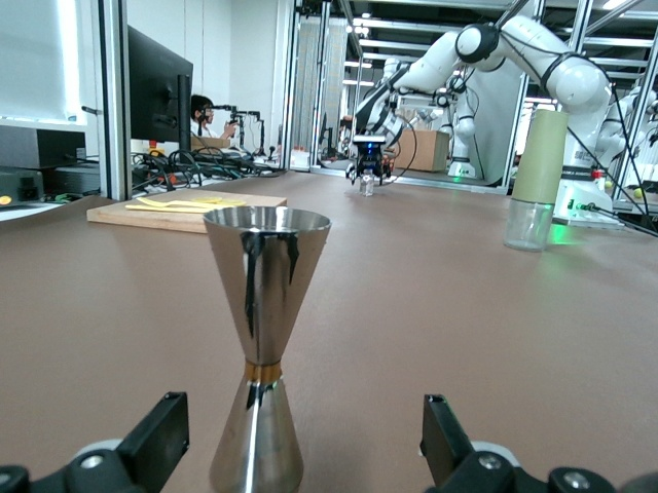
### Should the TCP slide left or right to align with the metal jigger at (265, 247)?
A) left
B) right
A)

